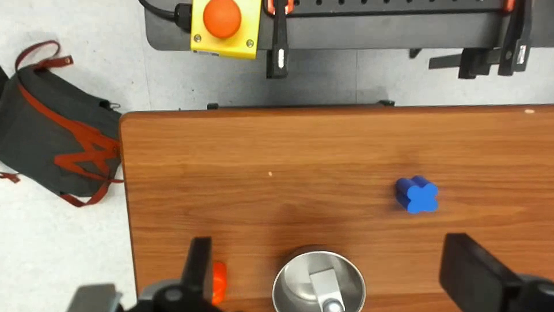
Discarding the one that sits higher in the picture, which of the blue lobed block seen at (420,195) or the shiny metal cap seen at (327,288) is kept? The shiny metal cap
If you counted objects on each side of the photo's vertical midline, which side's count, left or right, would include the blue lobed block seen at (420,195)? Right
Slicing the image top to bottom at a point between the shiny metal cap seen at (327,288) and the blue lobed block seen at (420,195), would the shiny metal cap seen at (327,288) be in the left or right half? Left
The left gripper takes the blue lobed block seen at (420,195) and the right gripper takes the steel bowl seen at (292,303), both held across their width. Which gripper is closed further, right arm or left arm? Left arm
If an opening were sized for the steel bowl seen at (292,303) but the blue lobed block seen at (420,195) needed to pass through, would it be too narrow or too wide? Too wide
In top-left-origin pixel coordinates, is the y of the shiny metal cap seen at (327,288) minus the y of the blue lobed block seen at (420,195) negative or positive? Positive
